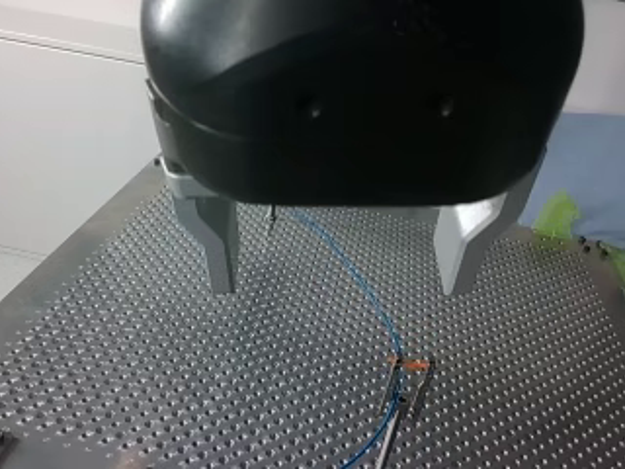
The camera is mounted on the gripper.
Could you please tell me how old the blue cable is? I'm sorry, but I can't tell the cable's age from the photo.
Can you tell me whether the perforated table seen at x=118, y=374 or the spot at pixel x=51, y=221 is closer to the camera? For the perforated table seen at x=118, y=374 versus the spot at pixel x=51, y=221, closer to the camera is the perforated table seen at x=118, y=374.
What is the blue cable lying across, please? The blue cable is lying across a metal surface full of small holes.
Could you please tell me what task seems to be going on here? Possibly handling or routing a cable.
